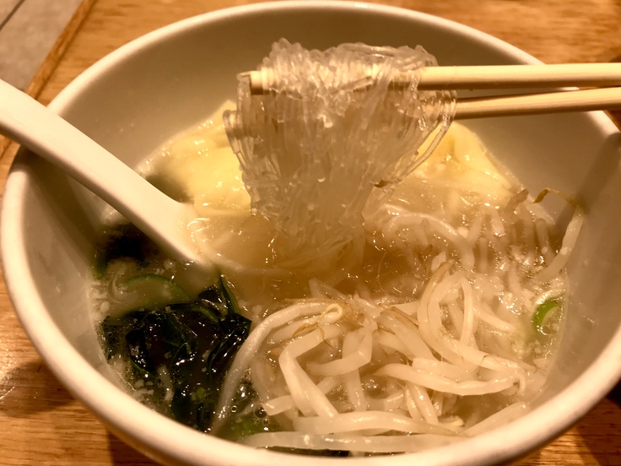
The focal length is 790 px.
(1) Width of the bundle of cellophane noodle near column 332, row 138 please.
Solution: The real-world width of the bundle of cellophane noodle near column 332, row 138 is close to 6.2 centimeters.
(2) How wide is the wakame seaweed near column 180, row 352 from the gripper's point of view?
Solution: The estimated width of the wakame seaweed near column 180, row 352 is 3.6 centimeters.
(3) dist the wakame seaweed near column 180, row 352 to the pile of bean sprouts near column 413, row 338?
Solution: The Euclidean distance from the wakame seaweed near column 180, row 352 to the pile of bean sprouts near column 413, row 338 measures 6.4 centimeters.
(4) What's the range from the camera to the bundle of cellophane noodle near column 332, row 138?
Solution: The camera is separated from the bundle of cellophane noodle near column 332, row 138 by 21.3 centimeters.
